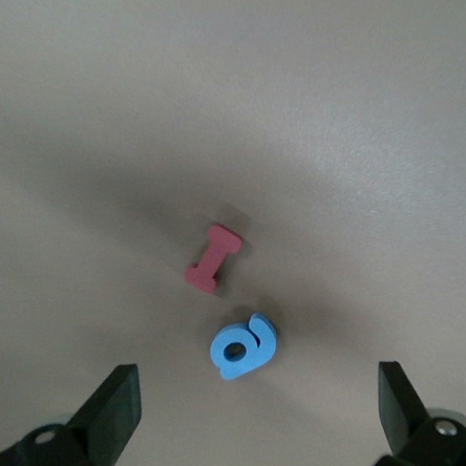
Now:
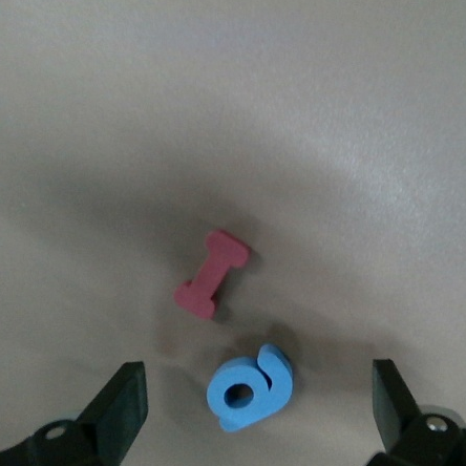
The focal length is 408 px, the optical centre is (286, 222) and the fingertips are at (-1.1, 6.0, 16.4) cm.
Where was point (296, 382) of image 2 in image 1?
[279, 341]
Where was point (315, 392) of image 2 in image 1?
[294, 348]
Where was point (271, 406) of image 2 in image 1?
[260, 360]
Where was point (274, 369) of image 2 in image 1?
[262, 331]
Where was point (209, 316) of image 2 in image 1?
[211, 291]
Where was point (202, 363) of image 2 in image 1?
[205, 326]
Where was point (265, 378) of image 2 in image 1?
[254, 338]
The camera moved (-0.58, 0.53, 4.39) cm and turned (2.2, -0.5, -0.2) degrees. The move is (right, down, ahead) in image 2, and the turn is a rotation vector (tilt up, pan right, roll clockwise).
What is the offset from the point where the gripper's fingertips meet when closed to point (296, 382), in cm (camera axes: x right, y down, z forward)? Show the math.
Match in image 1: (279, 341)
Lens distortion: small
With the camera's turn undone = (279, 341) rotated by (-2.2, 0.5, 0.2) degrees = (282, 358)
Shift in y = 358 − 382 = -24 px
Pixels from centre = 358 − 222 = 136 px
Depth = (focal length × move down − pixels from centre × move ahead) / shift = (408 × 0.53 − 136 × 4.39) / (-24) = (216.24 − 597.04) / (-24) = -380.8 / (-24) = 15.9 cm
Right of the camera = (x − centre x) × depth / focal length = (296 − 286) × 15.9 / 408 = 0.4 cm
Down from the camera = (y − centre y) × depth / focal length = (382 − 222) × 15.9 / 408 = 6.2 cm
Offset = (right, down, depth) − fingertips = (0.4, 6.2, 15.9) − (-1.1, 6.0, 16.4) = (1.5, 0.2, -0.5) cm
Between the fingers? yes
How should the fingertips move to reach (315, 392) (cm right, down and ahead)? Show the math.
Match in image 1: (294, 348)
Lens distortion: small
With the camera's turn undone = (294, 348) rotated by (-2.2, 0.5, 0.2) degrees = (297, 365)
Shift in y = 365 − 392 = -27 px
Pixels from centre = 365 − 222 = 143 px
Depth = (focal length × move down − pixels from centre × move ahead) / shift = (408 × 0.53 − 143 × 4.39) / (-27) = (216.24 − 627.77) / (-27) = -411.53 / (-27) = 15.2 cm
Right of the camera = (x − centre x) × depth / focal length = (315 − 286) × 15.2 / 408 = 1.1 cm
Down from the camera = (y − centre y) × depth / focal length = (392 − 222) × 15.2 / 408 = 6.3 cm
Offset = (right, down, depth) − fingertips = (1.1, 6.3, 15.2) − (-1.1, 6.0, 16.4) = (2.2, 0.3, -1.2) cm
Between the fingers? maybe
